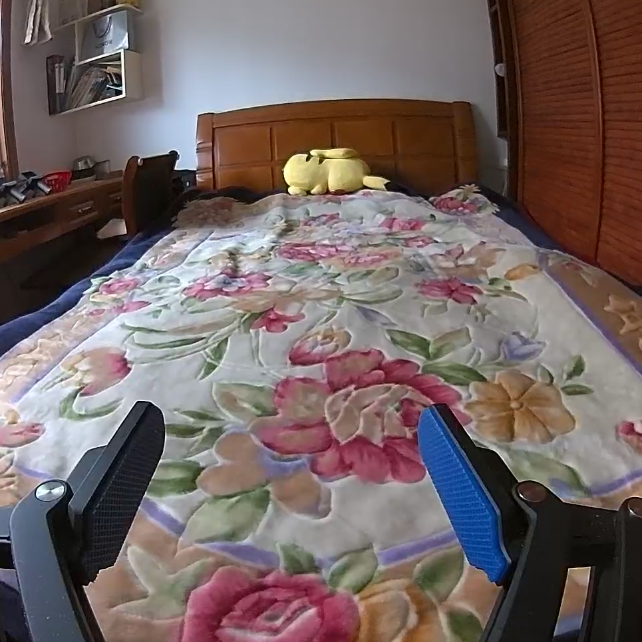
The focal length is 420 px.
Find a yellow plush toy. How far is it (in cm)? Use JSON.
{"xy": [325, 171], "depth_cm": 173.2}
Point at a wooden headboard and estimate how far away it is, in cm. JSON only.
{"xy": [421, 144], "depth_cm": 183.5}
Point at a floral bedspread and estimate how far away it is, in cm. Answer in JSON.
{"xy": [292, 570], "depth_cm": 26.9}
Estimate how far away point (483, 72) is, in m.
1.72
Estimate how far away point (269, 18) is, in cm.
176.8
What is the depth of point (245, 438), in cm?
44.8
